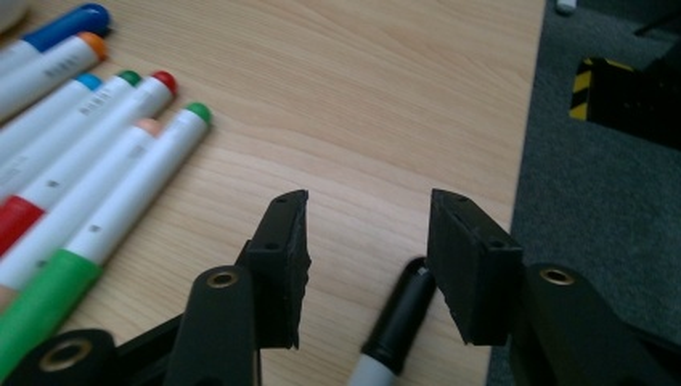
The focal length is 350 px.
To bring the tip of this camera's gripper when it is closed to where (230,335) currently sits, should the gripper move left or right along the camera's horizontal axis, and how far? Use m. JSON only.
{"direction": "left", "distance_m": 0.026}

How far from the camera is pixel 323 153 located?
0.611 ft

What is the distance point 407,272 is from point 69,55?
210 millimetres

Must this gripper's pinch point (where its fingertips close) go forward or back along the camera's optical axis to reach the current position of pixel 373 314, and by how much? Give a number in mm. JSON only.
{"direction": "forward", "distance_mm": 37}

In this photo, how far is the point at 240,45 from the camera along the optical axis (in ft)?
0.72

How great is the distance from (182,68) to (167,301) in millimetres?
137

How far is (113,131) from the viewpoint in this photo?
6.44 inches

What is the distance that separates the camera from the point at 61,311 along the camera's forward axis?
5.14 inches

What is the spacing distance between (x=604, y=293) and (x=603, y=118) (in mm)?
617

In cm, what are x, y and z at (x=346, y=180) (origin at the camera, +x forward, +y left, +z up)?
(17.9, -0.3, 0.6)

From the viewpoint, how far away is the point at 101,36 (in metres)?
0.21

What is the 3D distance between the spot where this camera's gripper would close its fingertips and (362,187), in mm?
67

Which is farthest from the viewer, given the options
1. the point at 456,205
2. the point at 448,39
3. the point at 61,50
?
the point at 448,39

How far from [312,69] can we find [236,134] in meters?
0.07

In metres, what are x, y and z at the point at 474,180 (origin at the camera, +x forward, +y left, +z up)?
(0.185, -0.072, 0.006)

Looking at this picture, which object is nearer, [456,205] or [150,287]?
[456,205]

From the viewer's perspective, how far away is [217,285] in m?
0.07

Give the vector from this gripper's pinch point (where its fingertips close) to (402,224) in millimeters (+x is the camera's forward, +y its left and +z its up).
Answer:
(58, -21, -9)

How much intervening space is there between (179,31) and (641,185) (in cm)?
133.5

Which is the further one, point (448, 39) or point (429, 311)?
point (448, 39)

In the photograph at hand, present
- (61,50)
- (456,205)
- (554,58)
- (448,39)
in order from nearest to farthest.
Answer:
(456,205), (61,50), (448,39), (554,58)

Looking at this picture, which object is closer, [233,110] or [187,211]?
[187,211]

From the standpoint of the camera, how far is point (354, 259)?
0.16m

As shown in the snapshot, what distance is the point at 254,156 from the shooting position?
0.18 meters

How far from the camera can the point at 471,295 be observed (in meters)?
0.07

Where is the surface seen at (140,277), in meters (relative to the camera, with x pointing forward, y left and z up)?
(0.148, 0.085, -0.036)

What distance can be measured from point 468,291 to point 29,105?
0.23 metres
